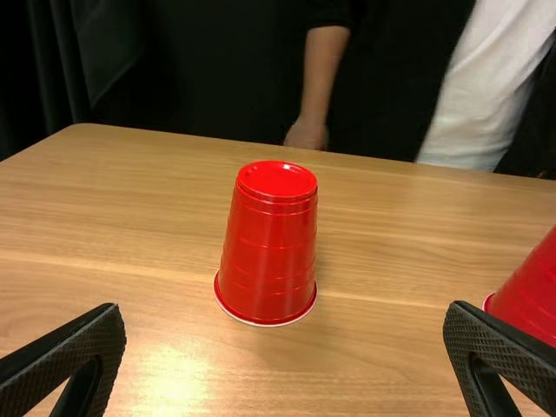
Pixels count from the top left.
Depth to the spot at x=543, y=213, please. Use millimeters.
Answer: 502 mm from the camera.
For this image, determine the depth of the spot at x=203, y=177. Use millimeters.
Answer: Estimated at 481 mm.
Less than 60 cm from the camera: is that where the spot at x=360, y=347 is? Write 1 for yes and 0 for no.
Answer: 1
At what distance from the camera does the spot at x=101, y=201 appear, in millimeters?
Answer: Estimated at 405 mm.
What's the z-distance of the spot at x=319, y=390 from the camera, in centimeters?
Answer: Around 23.6 cm.
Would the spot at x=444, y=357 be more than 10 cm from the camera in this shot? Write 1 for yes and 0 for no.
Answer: 1
